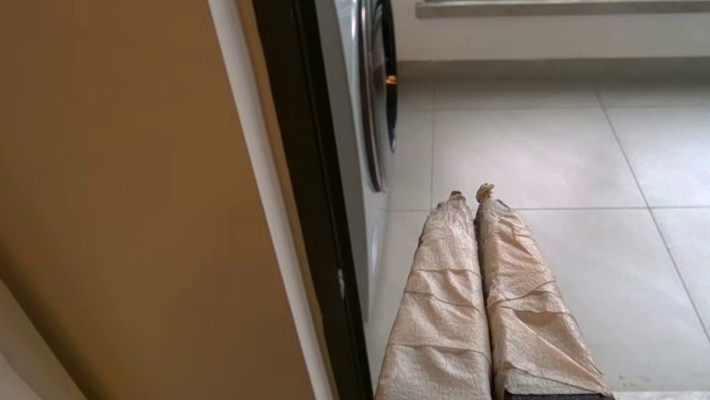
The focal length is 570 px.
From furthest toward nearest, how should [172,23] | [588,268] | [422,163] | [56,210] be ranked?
[422,163] > [588,268] > [56,210] > [172,23]

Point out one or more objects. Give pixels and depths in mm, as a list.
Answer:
- fixed jamb (301, 187): 759 mm

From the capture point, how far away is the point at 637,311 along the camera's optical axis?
1.368 meters

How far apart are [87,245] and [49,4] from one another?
0.341m

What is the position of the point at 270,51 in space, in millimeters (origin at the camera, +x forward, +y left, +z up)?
(641, 89, 160)

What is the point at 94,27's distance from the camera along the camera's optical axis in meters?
0.567

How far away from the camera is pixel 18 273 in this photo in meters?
0.878

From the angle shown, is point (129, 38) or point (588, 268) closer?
point (129, 38)

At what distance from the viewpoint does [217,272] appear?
770mm

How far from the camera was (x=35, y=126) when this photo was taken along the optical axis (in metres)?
0.670

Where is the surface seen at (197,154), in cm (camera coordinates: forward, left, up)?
(64.0, 16.8, 4.8)

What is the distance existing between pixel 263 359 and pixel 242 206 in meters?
0.323

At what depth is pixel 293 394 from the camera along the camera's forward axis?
939 millimetres

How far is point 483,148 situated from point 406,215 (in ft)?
1.523

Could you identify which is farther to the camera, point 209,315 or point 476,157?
point 476,157

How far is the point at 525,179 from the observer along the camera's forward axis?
1945mm

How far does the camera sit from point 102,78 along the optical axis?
23.77 inches

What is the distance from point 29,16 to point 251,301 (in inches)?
16.26
